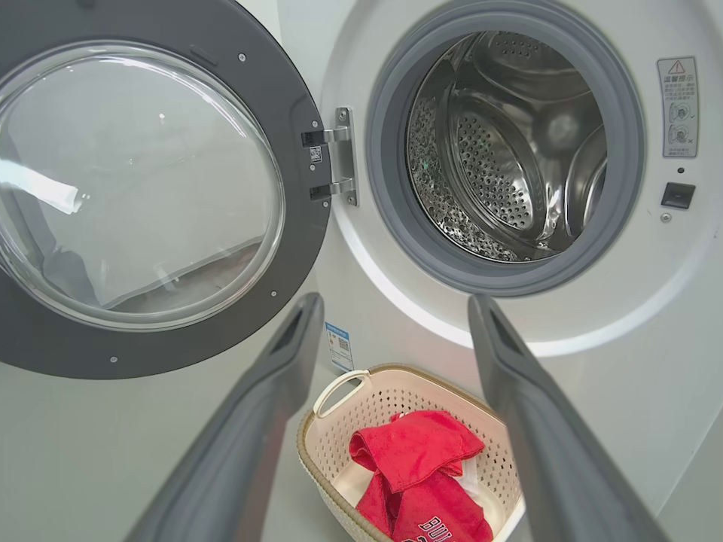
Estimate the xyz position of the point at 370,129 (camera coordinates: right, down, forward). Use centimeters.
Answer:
(1.2, -18.2, 47.5)

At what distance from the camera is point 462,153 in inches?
29.41

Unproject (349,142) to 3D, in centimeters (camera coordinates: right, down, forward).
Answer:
(-1.7, -17.5, 50.6)

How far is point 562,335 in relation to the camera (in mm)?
416

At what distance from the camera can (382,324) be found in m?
0.597

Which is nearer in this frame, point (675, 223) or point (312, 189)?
point (675, 223)

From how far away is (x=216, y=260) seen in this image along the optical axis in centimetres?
43.7

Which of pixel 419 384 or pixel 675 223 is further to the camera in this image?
pixel 419 384

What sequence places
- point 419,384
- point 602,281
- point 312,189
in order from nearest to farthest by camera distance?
point 602,281 < point 312,189 < point 419,384

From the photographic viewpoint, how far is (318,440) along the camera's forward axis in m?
0.508

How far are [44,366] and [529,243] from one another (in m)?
0.778

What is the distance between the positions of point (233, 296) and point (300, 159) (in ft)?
0.623

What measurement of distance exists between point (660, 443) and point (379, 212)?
42.9 centimetres

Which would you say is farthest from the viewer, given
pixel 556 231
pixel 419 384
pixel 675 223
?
pixel 556 231

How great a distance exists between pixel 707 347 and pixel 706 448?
41.6cm

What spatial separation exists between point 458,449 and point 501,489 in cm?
8.7

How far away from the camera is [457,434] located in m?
0.503

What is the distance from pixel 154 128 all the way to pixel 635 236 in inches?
18.11

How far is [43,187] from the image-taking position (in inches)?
12.79

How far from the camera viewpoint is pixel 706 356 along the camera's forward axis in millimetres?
312

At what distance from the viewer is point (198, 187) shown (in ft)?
1.287

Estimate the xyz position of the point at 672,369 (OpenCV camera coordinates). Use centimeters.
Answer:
(30.1, 9.6, 33.7)

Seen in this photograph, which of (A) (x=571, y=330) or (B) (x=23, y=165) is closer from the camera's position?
(B) (x=23, y=165)
